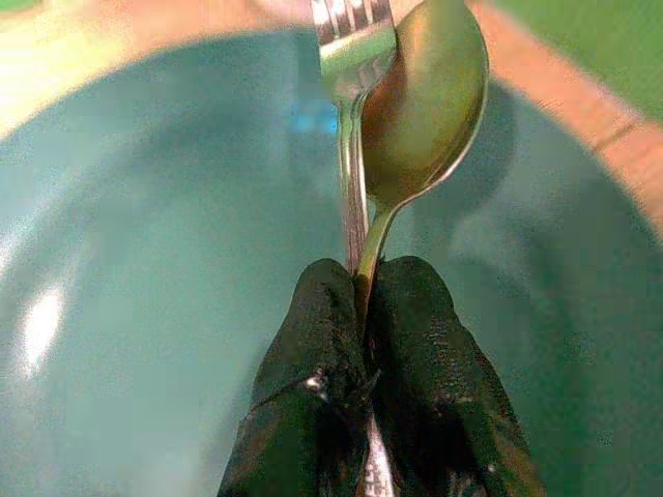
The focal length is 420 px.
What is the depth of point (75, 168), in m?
0.140
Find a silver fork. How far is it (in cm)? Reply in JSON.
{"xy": [355, 30], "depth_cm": 11.6}
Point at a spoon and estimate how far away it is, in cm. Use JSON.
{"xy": [422, 116], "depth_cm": 10.9}
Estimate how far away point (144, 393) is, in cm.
12.6
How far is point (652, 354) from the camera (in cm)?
10.3
